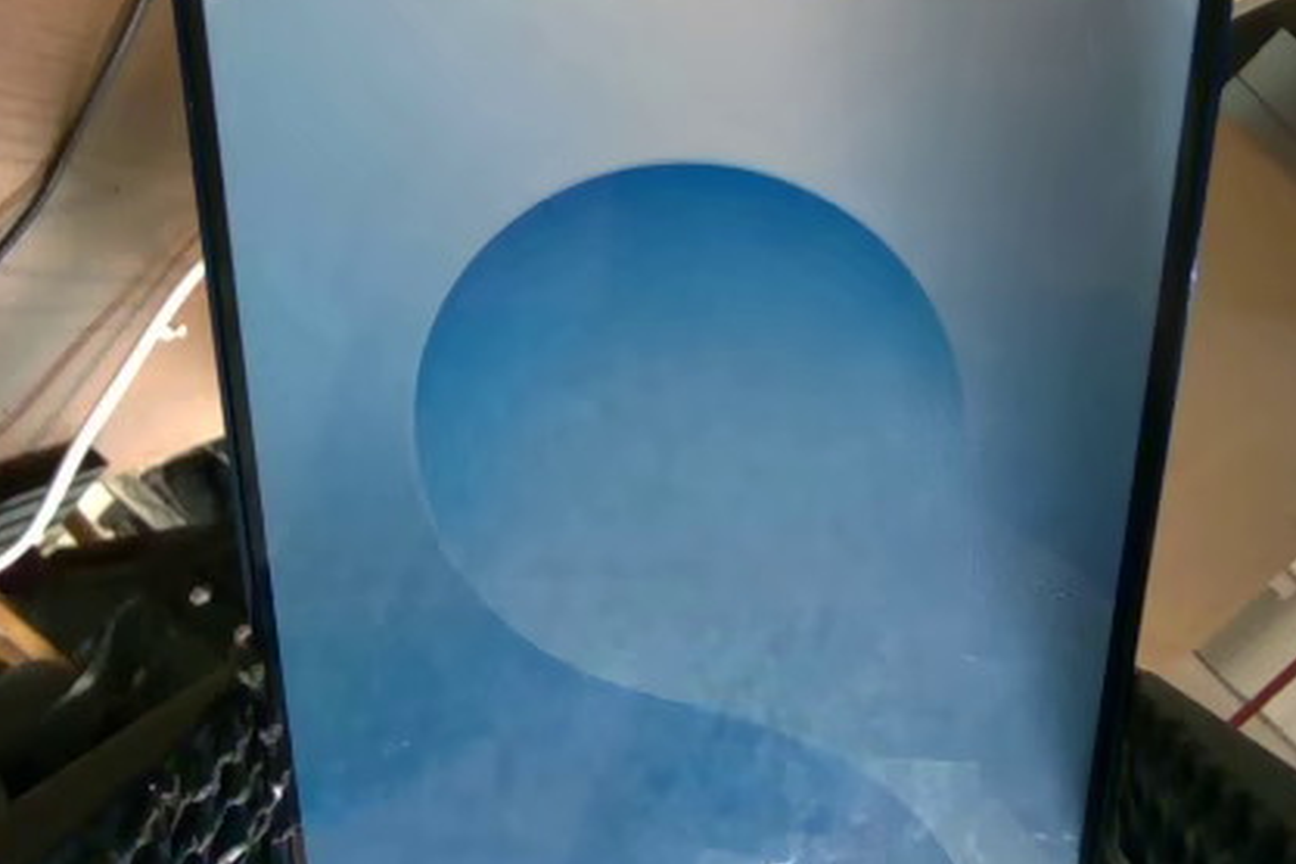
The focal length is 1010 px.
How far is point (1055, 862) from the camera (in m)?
0.090
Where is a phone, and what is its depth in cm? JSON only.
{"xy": [703, 94], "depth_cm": 7.4}
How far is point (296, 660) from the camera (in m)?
0.087
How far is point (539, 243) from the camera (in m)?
0.077
